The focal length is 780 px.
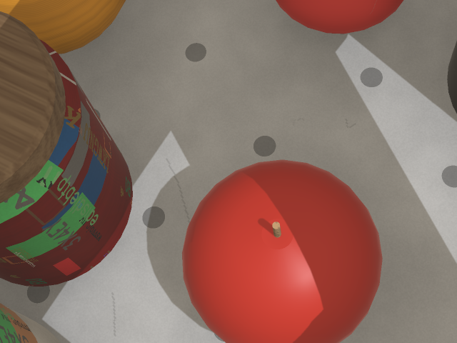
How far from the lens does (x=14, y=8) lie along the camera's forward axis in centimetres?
31.9

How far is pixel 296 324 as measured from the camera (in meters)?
0.263

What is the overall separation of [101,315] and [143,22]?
14.2cm

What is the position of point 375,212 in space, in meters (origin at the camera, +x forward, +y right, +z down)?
(0.333, 0.063, 0.018)

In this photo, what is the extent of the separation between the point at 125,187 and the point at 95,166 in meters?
0.044

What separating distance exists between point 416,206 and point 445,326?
2.03 inches

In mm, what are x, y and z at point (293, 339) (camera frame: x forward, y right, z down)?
(267, 22, 58)

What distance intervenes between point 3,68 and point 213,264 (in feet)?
0.312

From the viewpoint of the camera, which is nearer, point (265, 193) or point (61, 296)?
point (265, 193)

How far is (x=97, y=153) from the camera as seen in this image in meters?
0.284

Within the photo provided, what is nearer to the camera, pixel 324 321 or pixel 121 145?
pixel 324 321

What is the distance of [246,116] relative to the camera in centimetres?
35.5

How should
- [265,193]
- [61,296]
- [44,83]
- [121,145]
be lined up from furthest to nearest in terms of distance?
[121,145] > [61,296] > [265,193] > [44,83]

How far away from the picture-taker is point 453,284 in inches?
12.56

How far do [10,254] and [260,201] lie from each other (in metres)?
0.093

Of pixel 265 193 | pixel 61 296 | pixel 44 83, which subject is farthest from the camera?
pixel 61 296

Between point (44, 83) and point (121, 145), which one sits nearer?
point (44, 83)

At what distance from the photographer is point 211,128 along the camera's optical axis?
35.4 cm

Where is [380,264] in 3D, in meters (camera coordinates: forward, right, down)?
(0.284, 0.056, 0.034)

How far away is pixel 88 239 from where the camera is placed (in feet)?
1.004

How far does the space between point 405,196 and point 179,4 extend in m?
0.143

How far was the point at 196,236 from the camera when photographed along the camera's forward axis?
0.910ft

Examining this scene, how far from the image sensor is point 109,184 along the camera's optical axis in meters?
0.303
